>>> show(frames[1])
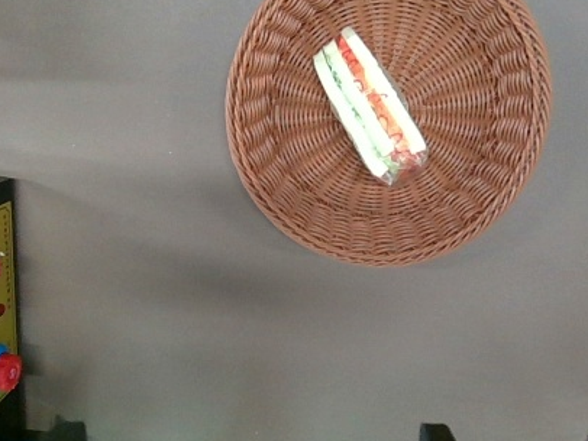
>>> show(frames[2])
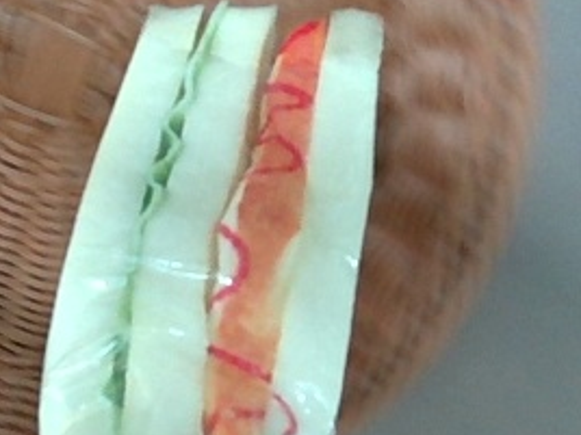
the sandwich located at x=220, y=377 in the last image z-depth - 13.3 centimeters
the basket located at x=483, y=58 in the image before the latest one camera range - 53.9 centimeters
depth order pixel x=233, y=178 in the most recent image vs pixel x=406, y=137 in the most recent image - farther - pixel x=406, y=137 in the most recent image
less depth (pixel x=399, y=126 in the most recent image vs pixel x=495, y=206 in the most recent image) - pixel x=495, y=206 in the most recent image
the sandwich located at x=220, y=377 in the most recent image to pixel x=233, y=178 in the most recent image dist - 3.8 centimeters
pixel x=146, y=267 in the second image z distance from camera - 14.1 centimeters
